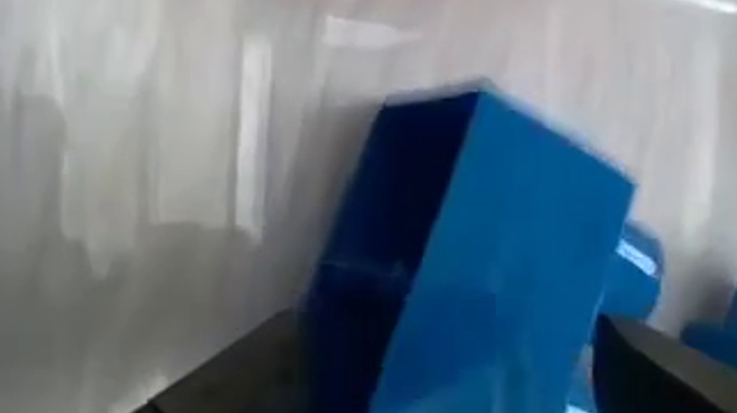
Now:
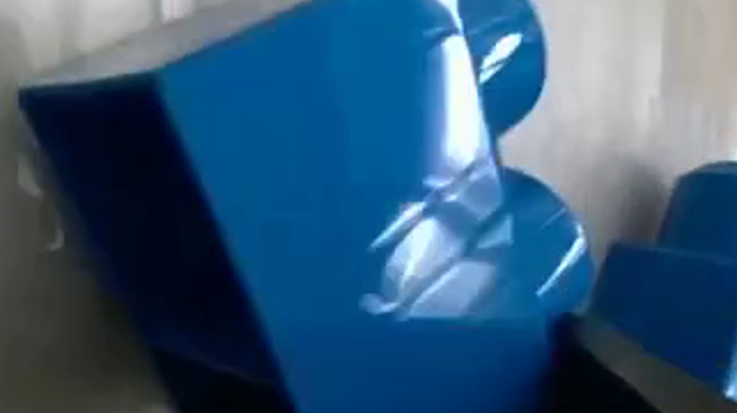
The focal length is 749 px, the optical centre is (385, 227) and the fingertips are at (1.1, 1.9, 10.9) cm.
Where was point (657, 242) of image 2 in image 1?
[724, 327]
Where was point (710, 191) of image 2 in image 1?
out of view
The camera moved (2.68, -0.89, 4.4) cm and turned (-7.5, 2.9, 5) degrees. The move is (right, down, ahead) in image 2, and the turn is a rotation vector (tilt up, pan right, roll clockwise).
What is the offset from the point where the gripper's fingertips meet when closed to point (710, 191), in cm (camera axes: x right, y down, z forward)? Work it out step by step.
Same point in image 1: out of view, so can't triangulate
Estimated depth: about 14.4 cm
Right of the camera = (x - centre x) * depth / focal length = (710 - 385) * 14.4 / 749 = 6.2 cm
Down from the camera = (y - centre y) * depth / focal length = (191 - 227) * 14.4 / 749 = -0.7 cm
Offset = (right, down, depth) - fingertips = (6.2, -0.7, 14.4) - (1.1, 1.9, 10.9) = (5.1, -2.6, 3.5) cm
Would closing now pinch that exact spot? no
